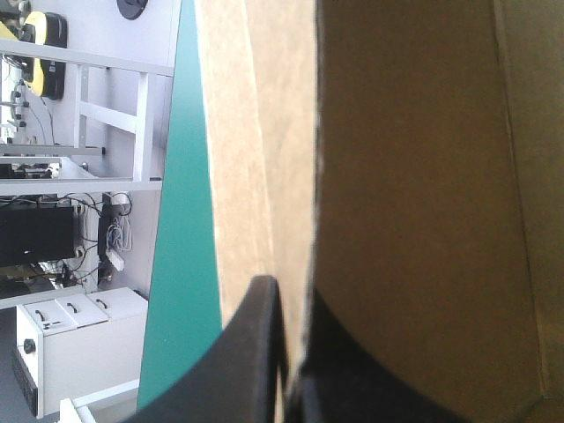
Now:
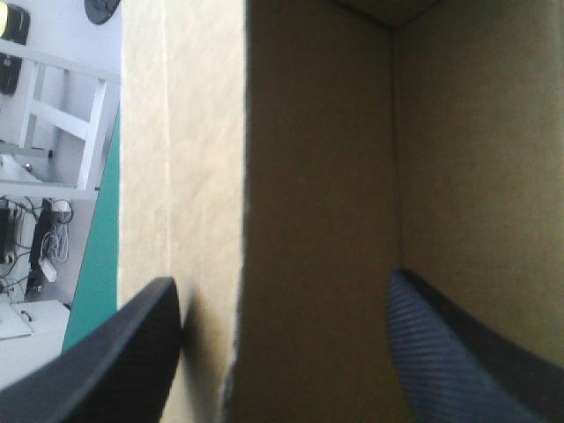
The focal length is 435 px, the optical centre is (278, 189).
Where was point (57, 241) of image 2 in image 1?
[121, 232]
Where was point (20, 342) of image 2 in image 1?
[99, 329]
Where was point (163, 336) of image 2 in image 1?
on the gripper
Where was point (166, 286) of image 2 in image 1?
on the gripper
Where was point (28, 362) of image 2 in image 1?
[108, 348]
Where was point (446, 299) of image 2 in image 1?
on the gripper
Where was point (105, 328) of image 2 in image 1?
on the gripper
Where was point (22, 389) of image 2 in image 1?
on the gripper
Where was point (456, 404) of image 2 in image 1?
on the gripper
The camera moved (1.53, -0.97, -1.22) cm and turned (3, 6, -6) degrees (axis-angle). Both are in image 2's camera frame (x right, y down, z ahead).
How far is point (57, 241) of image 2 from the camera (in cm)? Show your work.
In image 1: (121, 232)
Lens distortion: small
Without the rotation = (121, 232) rotated by (-3, -6, 6) degrees = (61, 238)
Parallax in x = 61 - 57 = 4 px, too small to triangulate
Depth by eye: about 171.7 cm
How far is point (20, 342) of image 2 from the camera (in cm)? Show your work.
In image 1: (99, 329)
Lens distortion: small
Without the rotation = (99, 329) rotated by (-3, -6, 6) degrees = (23, 339)
Parallax in x = 23 - 20 = 3 px, too small to triangulate
Depth by eye: about 140.3 cm
